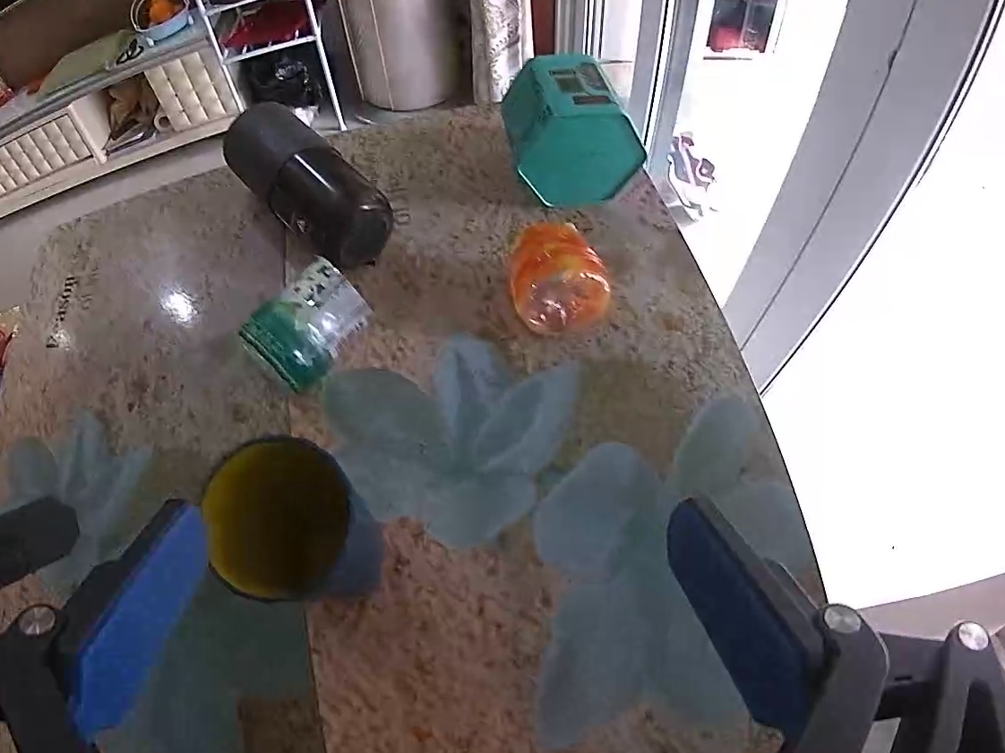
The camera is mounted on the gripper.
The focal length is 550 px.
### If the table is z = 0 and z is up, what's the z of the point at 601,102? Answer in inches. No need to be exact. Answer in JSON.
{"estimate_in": 4}

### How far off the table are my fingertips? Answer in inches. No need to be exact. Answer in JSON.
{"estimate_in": 8}

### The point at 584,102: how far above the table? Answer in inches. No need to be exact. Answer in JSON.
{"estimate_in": 4}

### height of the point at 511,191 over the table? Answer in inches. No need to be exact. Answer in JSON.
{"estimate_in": 0}

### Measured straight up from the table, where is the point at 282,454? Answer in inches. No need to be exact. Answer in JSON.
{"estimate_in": 4}

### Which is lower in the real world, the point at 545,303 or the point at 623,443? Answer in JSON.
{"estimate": "point at 623,443"}

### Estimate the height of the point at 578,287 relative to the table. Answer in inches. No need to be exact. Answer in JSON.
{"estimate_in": 2}

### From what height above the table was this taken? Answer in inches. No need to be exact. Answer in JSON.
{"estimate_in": 13}

